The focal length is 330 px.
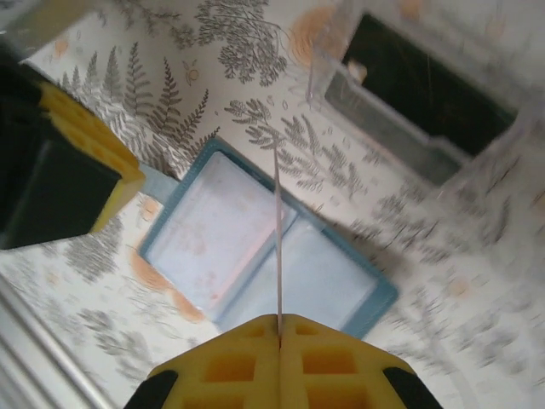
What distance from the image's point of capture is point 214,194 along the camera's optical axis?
22.7 cm

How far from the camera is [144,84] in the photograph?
24.8 centimetres

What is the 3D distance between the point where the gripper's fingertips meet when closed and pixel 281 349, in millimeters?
23

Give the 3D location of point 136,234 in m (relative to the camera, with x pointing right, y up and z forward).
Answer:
(-0.105, -0.023, 0.252)

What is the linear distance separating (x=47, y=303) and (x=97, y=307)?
53mm

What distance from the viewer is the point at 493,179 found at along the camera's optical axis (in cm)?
18.6

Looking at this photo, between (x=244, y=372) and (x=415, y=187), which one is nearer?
(x=244, y=372)

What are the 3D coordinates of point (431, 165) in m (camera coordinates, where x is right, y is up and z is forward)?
(0.092, 0.023, 0.195)

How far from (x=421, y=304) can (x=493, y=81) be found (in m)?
0.14

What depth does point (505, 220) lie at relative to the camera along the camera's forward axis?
0.608ft

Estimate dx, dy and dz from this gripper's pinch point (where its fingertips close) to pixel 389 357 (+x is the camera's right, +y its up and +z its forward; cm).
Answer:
(2.2, 0.5, -2.7)

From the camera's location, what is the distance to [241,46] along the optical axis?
226 millimetres

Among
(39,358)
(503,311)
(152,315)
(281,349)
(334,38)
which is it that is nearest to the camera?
(281,349)

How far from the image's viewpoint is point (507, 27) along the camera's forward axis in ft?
0.60

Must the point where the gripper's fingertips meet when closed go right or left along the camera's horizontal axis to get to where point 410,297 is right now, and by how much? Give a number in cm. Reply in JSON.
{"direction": "right", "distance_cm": 8.1}

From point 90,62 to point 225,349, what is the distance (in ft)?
0.90

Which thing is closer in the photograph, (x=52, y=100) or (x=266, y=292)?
(x=52, y=100)

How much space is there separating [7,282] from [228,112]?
25.0cm

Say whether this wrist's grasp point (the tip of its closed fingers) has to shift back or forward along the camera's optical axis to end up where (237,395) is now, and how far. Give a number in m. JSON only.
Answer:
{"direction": "back", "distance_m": 0.035}

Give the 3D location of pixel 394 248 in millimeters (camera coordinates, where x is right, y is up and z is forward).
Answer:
(73, -27, 202)

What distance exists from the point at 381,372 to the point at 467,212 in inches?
6.33

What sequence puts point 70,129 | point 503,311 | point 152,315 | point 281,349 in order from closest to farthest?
point 281,349
point 70,129
point 503,311
point 152,315

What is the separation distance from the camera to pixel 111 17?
0.835ft

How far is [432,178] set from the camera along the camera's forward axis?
0.20 meters

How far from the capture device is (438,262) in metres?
0.20

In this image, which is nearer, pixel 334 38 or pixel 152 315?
pixel 334 38

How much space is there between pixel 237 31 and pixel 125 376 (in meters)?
0.27
